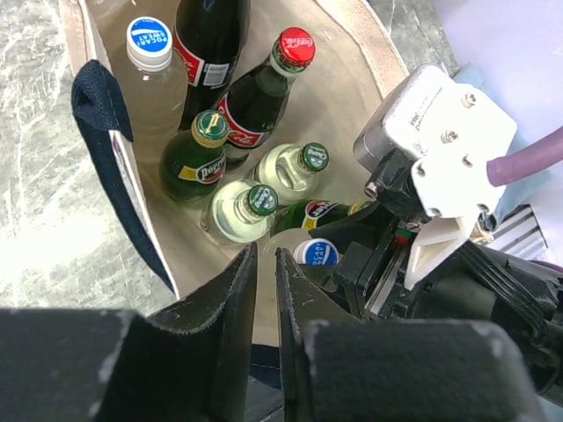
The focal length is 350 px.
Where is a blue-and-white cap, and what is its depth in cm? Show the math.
Location: (149, 37)
Opposite edges: (127, 44), (171, 44)
Apparent size = 171 - 127 = 44 px
Actual size ≈ 2.9 cm
Depth = focal length × actual size / apparent size = 350 × 2.9 / 44 = 23.1 cm
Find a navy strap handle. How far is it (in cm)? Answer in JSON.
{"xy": [98, 105], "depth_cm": 17.1}
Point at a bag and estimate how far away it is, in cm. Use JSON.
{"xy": [356, 68], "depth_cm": 28.5}
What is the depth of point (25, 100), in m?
0.39
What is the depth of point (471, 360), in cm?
3.1
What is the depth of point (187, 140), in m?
0.29
